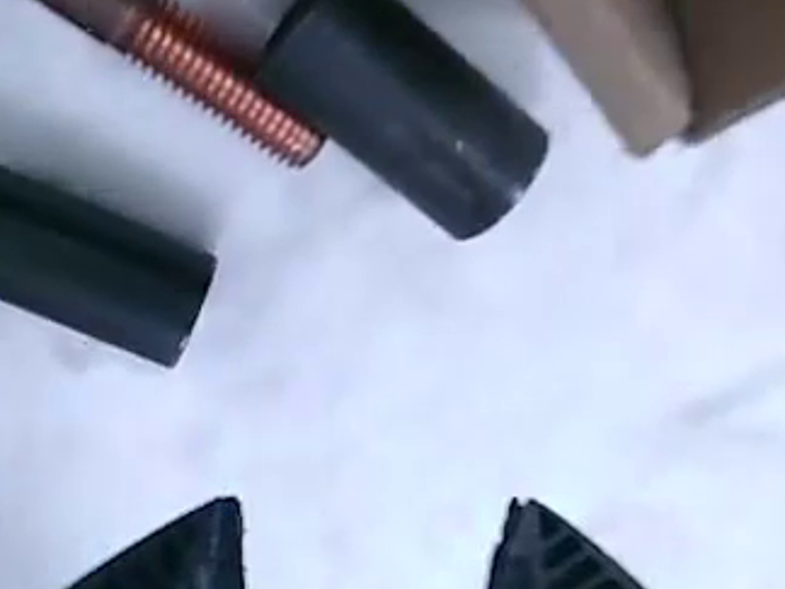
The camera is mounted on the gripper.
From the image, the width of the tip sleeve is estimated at 1.7 cm.
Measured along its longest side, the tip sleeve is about 3.5 cm.
